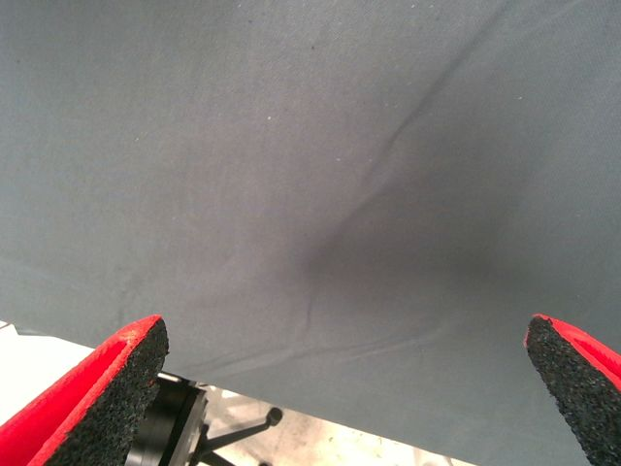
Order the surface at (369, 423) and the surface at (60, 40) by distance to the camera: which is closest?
the surface at (60, 40)
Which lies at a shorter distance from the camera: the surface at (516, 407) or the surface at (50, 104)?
the surface at (50, 104)
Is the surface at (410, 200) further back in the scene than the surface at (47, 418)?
yes
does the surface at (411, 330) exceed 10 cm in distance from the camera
yes
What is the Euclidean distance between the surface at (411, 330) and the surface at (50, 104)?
23.7 cm
